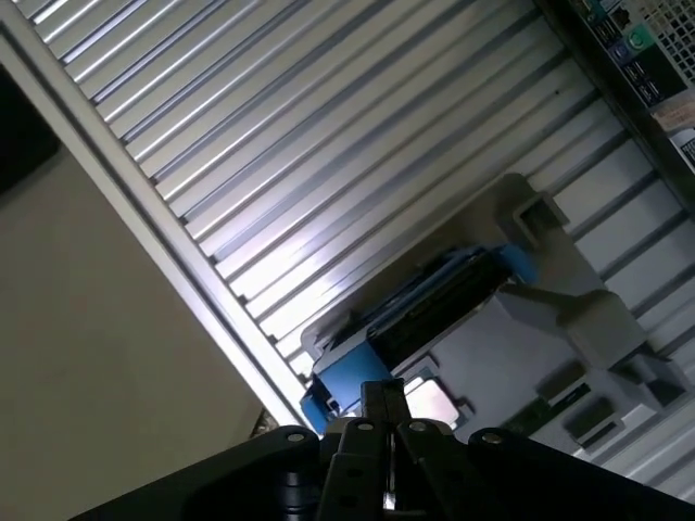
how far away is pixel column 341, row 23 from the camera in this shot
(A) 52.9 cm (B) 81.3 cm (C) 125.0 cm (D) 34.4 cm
D
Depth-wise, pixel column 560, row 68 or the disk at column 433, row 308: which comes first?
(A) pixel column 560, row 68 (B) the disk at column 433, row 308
B
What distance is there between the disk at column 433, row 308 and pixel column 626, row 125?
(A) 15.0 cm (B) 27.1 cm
B
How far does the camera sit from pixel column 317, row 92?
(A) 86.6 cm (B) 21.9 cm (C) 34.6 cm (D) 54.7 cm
C
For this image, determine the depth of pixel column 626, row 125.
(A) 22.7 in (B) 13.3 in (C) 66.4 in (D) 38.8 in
B
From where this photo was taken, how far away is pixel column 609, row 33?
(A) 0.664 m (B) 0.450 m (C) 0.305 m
C
